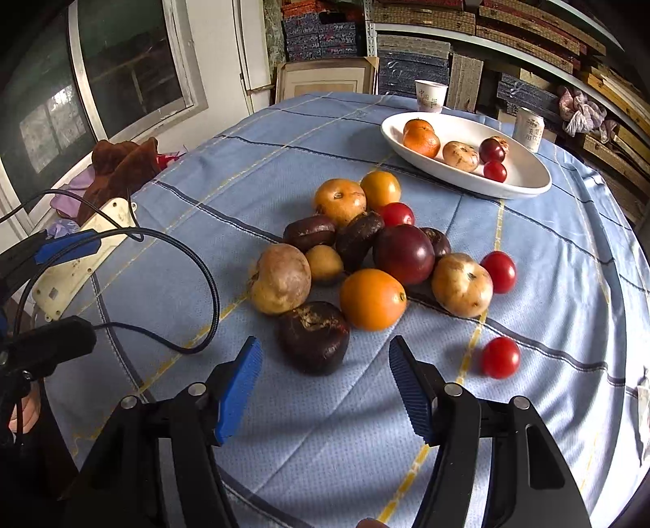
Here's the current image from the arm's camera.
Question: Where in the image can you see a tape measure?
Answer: The camera can't see the tape measure from here.

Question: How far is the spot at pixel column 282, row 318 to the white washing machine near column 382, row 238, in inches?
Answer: I don't see a white washing machine.

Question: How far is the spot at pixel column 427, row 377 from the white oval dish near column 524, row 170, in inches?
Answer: Close to 14.7 inches.

